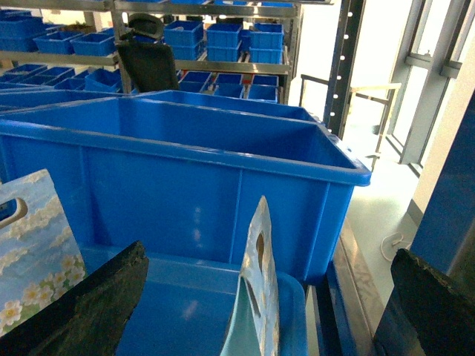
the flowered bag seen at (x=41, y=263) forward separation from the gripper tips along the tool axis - 129 mm
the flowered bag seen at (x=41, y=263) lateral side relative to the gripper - Left
